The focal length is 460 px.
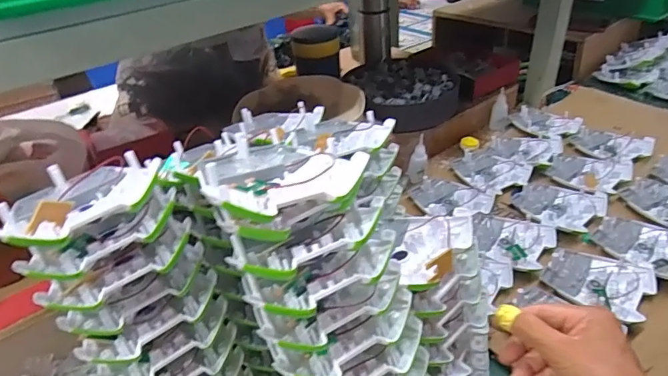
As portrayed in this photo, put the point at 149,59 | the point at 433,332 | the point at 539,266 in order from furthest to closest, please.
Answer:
the point at 149,59 > the point at 539,266 > the point at 433,332

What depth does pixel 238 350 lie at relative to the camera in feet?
1.267

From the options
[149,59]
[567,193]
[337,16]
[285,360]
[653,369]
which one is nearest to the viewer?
[285,360]

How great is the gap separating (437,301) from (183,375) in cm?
20.7

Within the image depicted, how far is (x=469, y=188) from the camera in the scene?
2.284 ft

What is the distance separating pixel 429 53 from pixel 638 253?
0.537 m

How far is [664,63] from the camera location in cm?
104.2

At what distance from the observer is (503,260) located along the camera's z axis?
57.4 cm

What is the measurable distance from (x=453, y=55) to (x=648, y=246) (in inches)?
19.01

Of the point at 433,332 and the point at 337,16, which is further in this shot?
the point at 337,16

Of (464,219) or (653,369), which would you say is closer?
(464,219)

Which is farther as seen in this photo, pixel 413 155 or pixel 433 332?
pixel 413 155

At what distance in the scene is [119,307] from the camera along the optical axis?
32.9 cm

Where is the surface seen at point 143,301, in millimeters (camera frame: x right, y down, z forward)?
(-138, 81, 332)

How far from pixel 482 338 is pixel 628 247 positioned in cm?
28.6

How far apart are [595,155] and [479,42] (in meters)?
0.932

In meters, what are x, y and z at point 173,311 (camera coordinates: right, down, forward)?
(-0.121, 0.093, 0.346)

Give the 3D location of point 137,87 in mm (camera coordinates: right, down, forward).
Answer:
(-344, -177, 806)

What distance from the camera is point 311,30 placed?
34.00 inches

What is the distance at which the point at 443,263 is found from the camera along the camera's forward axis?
0.337 meters

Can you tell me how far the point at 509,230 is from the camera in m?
0.627

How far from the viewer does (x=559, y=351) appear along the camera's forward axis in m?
0.336

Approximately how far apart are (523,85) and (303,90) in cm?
48.5
